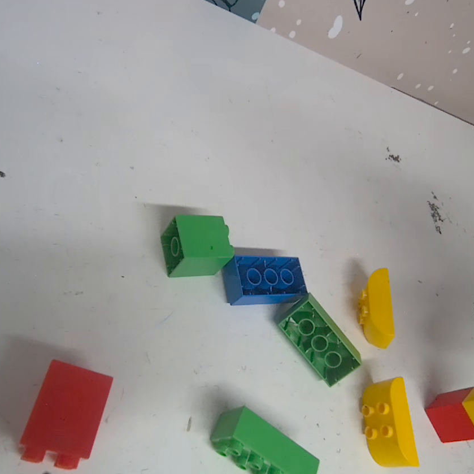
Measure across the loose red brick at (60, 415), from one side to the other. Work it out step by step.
Real span ≈ 3.1 cm
Opposite edges: (33, 407), (98, 428)
Span in pixels = √((98 − 33)² + (428 − 407)²) = 68 px
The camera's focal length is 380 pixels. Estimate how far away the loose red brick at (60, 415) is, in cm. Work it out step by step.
Distance = focal length × real span ÷ span in pixels = 380 × 3.1 ÷ 68 = 17.3 cm
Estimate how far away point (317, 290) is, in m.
0.350
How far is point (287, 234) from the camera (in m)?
0.355
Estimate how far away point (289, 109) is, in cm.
43.2
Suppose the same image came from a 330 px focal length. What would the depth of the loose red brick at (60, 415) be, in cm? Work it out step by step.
Distance = focal length × real span ÷ span in pixels = 330 × 3.1 ÷ 68 = 15.0 cm
